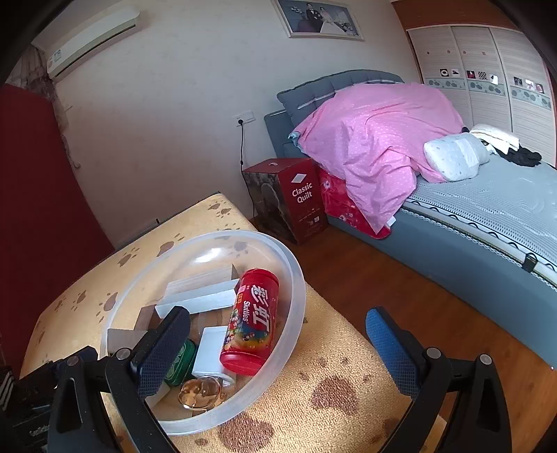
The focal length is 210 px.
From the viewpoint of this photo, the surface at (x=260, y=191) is 1.4m away.
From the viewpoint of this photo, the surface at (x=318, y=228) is 1.4m away.
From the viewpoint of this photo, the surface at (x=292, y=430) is 0.1m away.
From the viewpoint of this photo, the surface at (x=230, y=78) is 1.2m away.
